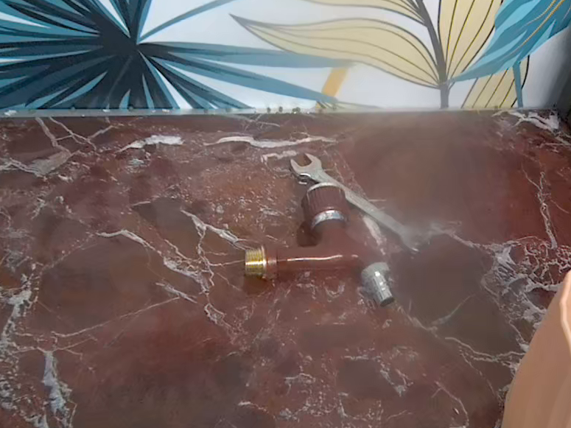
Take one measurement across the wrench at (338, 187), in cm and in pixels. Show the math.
Real size ≈ 13.5 cm
Edge pixels: (292, 158), (413, 234)
Size in pixels = √((413 − 292)² + (234 − 158)²) = 143 px
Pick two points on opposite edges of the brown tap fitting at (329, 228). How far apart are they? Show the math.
Real size ≈ 6.8 cm
Edge pixels: (320, 270), (339, 187)
Size in pixels = √((339 − 320)² + (270 − 187)²) = 85 px
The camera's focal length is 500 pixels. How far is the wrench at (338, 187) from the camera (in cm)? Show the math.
Depth = focal length × real size ÷ size in pixels = 500 × 13.5 ÷ 143 = 47.2 cm
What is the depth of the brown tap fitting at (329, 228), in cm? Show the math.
Depth = focal length × real size ÷ size in pixels = 500 × 6.8 ÷ 85 = 40.0 cm
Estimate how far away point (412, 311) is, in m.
0.391
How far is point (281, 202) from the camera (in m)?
0.444
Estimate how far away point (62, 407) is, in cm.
30.2
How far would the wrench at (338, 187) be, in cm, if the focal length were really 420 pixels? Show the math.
Depth = focal length × real size ÷ size in pixels = 420 × 13.5 ÷ 143 = 39.7 cm
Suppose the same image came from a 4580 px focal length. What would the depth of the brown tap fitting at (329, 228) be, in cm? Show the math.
Depth = focal length × real size ÷ size in pixels = 4580 × 6.8 ÷ 85 = 366.4 cm
